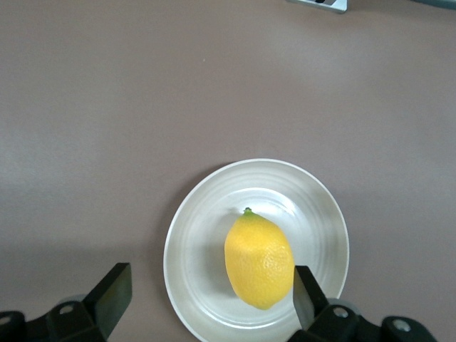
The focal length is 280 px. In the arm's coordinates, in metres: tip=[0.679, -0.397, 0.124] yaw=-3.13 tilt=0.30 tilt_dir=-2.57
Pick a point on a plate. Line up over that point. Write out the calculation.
Plate: at (192, 249)
Spot straight below the gripper: (191, 245)
Error right in the image ≈ 0.001 m
Error up in the image ≈ -0.005 m
Image right, in the arm's axes = (cos(yaw), sin(yaw)) = (cos(-3.13), sin(-3.13)) = (-1.000, -0.012)
Image up, in the arm's axes = (-sin(yaw), cos(yaw)) = (0.012, -1.000)
Move = error right · image right + error up · image up = 0.001 · (-1.000, -0.012) + (-0.005) · (0.012, -1.000) = (-0.001, 0.005) m
New position = tip + move = (0.679, -0.397) + (-0.001, 0.005) = (0.678, -0.392) m
Length of the move = √((-0.001)² + 0.005²) = 0.005 m
Lined up before the move (within 0.02 m)? 0.005 < 0.02, so yes
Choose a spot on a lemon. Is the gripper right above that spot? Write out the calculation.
Lemon: at (259, 261)
Spot straight below the gripper: (191, 245)
Error right in the image ≈ 0.054 m
Error up in the image ≈ -0.010 m
Image right, in the arm's axes = (cos(yaw), sin(yaw)) = (cos(-3.13), sin(-3.13)) = (-1.000, -0.012)
Image up, in the arm's axes = (-sin(yaw), cos(yaw)) = (0.012, -1.000)
Move = error right · image right + error up · image up = 0.054 · (-1.000, -0.012) + (-0.010) · (0.012, -1.000) = (-0.054, 0.009) m
New position = tip + move = (0.679, -0.397) + (-0.054, 0.009) = (0.625, -0.388) m
Length of the move = √((-0.054)² + 0.009²) = 0.055 m
Lined up (within 0.02 m)? 0.055 ≥ 0.02, so no
